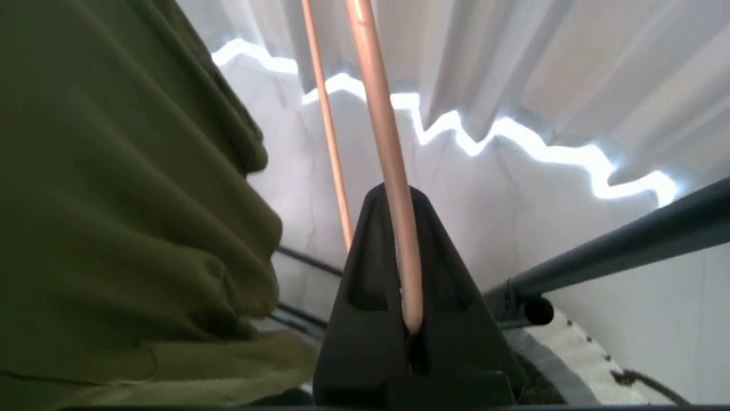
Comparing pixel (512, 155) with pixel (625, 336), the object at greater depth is pixel (512, 155).
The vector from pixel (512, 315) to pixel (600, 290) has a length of 908 millimetres.
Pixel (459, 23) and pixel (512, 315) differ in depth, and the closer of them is pixel (512, 315).
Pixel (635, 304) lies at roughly 1007 millimetres from the camera.
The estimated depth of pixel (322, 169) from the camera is 1168 millimetres.
